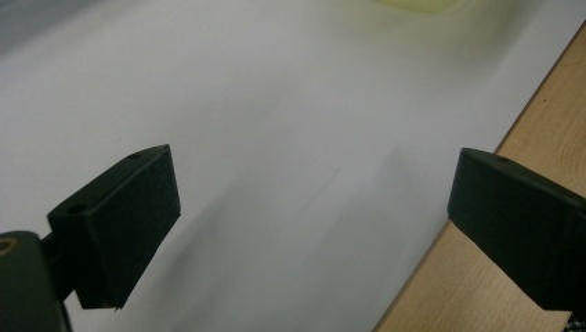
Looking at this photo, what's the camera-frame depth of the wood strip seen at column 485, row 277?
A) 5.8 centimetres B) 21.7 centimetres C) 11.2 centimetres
C
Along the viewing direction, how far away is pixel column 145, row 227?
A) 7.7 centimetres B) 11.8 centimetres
A
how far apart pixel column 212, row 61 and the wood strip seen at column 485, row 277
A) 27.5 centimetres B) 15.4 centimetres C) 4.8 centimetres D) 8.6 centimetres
B
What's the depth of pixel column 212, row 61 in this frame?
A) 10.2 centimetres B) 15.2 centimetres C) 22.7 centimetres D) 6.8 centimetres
B
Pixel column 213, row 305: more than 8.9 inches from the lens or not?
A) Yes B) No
B
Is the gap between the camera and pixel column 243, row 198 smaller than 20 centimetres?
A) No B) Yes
B
